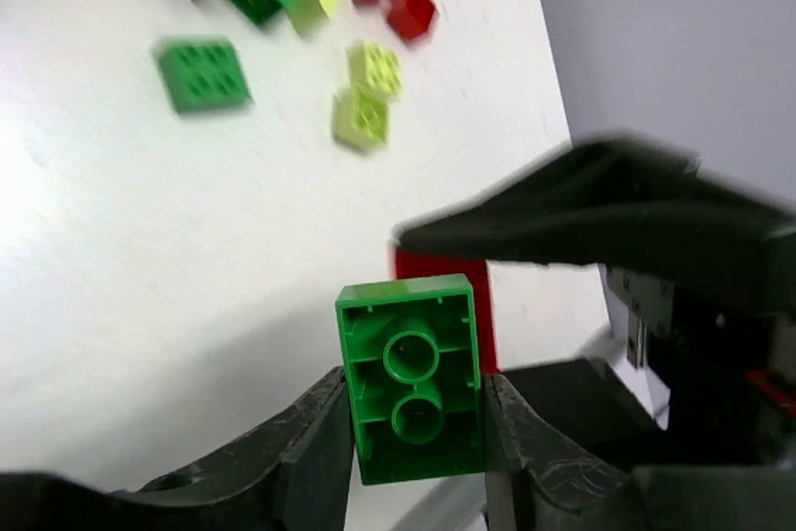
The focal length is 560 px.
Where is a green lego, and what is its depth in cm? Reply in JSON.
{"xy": [405, 330], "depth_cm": 13.4}
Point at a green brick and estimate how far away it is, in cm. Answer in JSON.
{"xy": [374, 64], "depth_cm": 38.9}
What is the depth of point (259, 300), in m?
0.34
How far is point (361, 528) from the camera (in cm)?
38.9
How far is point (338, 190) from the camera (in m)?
0.38
